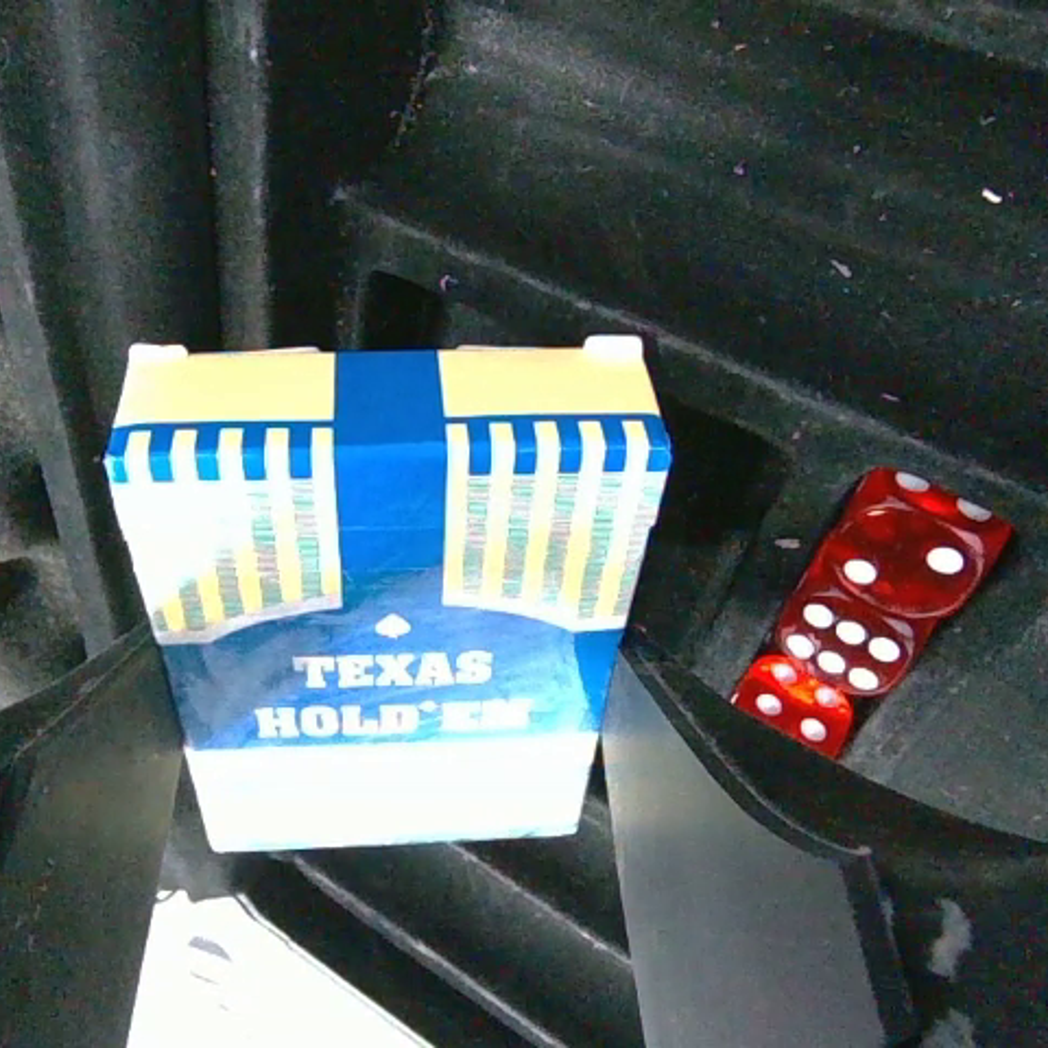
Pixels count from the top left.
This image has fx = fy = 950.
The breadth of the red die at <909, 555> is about 1.7 cm.
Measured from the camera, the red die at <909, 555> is 11.9 cm away.
